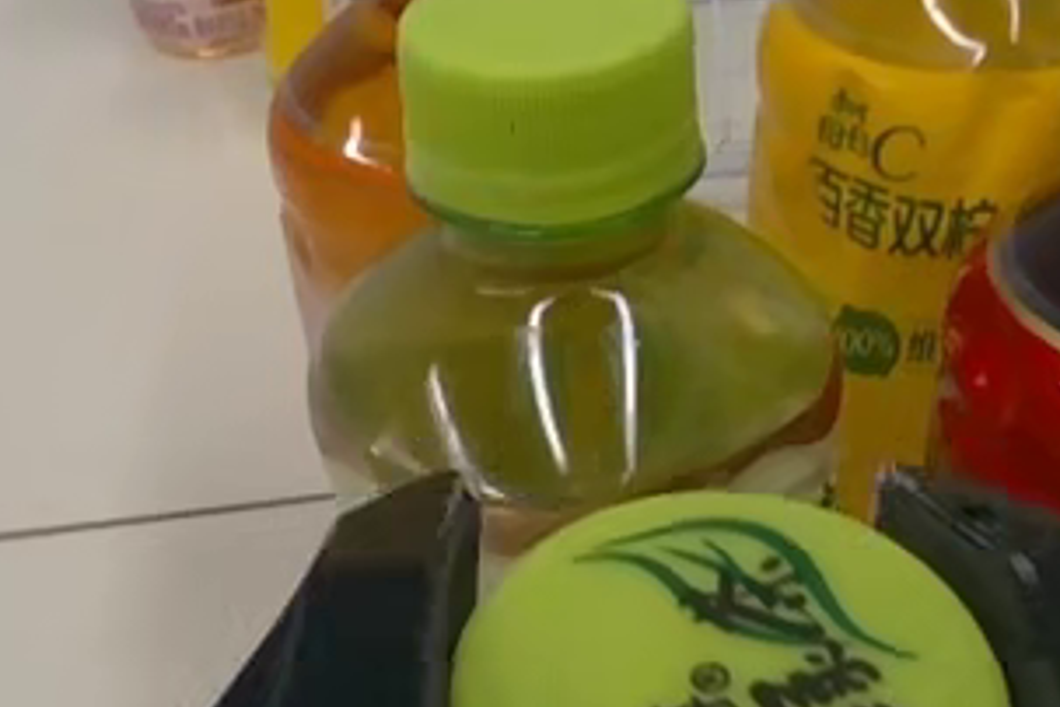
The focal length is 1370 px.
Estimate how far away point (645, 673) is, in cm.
7.4
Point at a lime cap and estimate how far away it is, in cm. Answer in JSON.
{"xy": [547, 82], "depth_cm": 12.0}
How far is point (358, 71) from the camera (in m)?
0.198
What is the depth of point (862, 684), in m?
0.073
